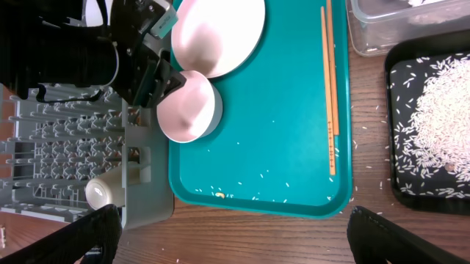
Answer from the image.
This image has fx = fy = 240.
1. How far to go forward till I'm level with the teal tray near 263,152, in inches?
About 9.9 inches, forward only.
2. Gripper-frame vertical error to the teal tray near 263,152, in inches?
The gripper's vertical error to the teal tray near 263,152, expressed in its own frame, is 4.5 inches down.
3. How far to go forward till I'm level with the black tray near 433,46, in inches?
About 8.4 inches, forward only.
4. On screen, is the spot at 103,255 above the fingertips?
No.
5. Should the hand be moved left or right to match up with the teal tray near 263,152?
For the teal tray near 263,152, it's right.
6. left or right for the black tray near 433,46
For the black tray near 433,46, it's right.
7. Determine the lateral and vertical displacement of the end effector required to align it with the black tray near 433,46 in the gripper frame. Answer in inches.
Move the gripper 8.9 inches right and 1.9 inches up.
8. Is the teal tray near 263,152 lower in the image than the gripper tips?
No.
